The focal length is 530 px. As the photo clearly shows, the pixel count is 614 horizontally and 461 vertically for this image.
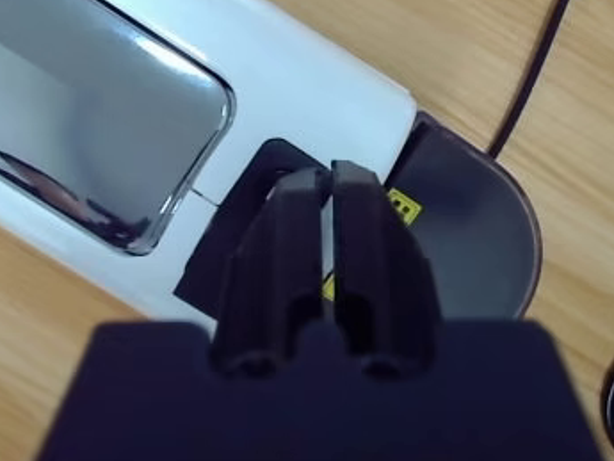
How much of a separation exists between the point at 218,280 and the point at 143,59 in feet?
0.189

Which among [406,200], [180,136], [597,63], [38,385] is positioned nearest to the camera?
[180,136]

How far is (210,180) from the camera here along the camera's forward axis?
13.0 cm

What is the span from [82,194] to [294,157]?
0.054 meters

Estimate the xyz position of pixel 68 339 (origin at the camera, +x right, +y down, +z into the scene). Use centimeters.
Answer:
(-16.6, 7.5, 37.8)

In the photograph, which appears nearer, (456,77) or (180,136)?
(180,136)

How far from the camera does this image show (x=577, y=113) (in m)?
0.336

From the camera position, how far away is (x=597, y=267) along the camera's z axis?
35.5 cm

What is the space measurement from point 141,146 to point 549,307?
1.043 ft

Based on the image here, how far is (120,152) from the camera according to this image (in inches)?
5.16

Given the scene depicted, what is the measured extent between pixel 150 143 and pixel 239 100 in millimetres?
24

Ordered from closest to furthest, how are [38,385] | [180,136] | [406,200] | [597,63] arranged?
[180,136], [406,200], [597,63], [38,385]

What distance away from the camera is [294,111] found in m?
0.130

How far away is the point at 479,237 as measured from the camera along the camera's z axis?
0.596ft

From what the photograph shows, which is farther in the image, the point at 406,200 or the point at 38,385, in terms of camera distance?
the point at 38,385

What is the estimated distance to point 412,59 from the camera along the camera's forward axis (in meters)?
0.334

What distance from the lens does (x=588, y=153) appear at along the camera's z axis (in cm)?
34.1

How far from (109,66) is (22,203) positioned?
0.138 feet

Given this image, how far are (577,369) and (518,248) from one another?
23.7cm

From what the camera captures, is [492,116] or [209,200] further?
[492,116]

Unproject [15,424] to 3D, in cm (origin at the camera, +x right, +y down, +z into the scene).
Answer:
(-20.9, 13.8, 39.1)

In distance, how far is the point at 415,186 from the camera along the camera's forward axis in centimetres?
17.9

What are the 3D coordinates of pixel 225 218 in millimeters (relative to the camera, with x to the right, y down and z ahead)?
(-20, -3, 132)
